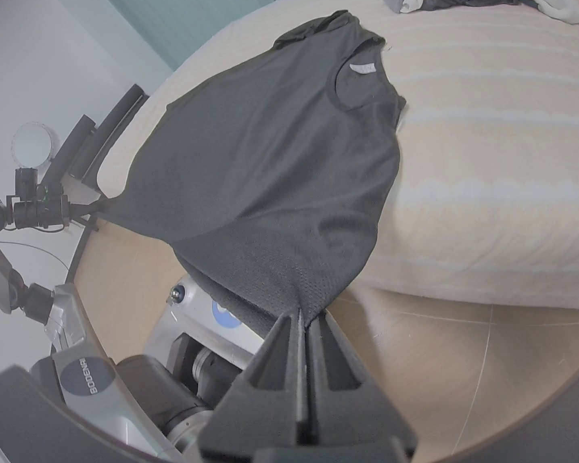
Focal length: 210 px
* **estimated depth of the spot at (218, 109) (meters):** 0.337
* **depth to the spot at (252, 202) (meters):** 0.192
* **the spot at (113, 128) observed depth (meters):** 1.626
* **distance the spot at (113, 128) to the spot at (218, 109) (meters):** 2.288
* **the spot at (477, 313) / the spot at (158, 294) distance (meters):** 1.246
* **farther target (the spot at (477, 313), the spot at (158, 294)):** spot at (158, 294)
* **measured depth of the spot at (379, 136) (meters):** 0.164
* **sensor-to-spot at (438, 76) distance (meters):** 0.157
